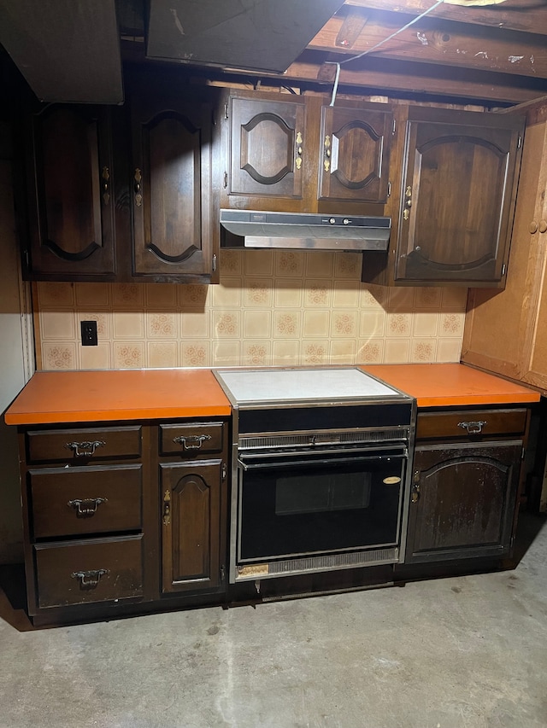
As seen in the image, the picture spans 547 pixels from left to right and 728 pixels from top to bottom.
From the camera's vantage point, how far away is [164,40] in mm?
1484

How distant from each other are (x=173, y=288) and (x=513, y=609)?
2.12m

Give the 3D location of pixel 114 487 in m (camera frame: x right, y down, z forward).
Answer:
(-0.61, 0.48, 2.02)

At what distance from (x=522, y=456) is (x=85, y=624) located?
2.04 metres

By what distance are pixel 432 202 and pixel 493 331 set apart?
0.76 meters

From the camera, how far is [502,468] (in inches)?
95.0

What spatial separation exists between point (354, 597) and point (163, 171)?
6.64ft

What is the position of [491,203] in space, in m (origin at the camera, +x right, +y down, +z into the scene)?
(1.03, -0.76, 2.48)

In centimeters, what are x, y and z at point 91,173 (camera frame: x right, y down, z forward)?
(-72, -76, 207)

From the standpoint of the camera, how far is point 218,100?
2125 millimetres

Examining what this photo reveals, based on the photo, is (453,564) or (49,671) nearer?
(49,671)

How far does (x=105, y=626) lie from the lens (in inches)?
83.1

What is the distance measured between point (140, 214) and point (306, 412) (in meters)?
1.05

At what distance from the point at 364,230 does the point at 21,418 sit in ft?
5.18

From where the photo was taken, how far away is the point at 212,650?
1991 millimetres

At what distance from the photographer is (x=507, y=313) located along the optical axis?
2.60 m

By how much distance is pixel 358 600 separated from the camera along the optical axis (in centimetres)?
234

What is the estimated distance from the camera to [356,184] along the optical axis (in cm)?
231

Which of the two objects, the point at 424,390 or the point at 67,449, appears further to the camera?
the point at 424,390

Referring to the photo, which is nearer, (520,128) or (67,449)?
(67,449)

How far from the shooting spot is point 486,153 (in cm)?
243
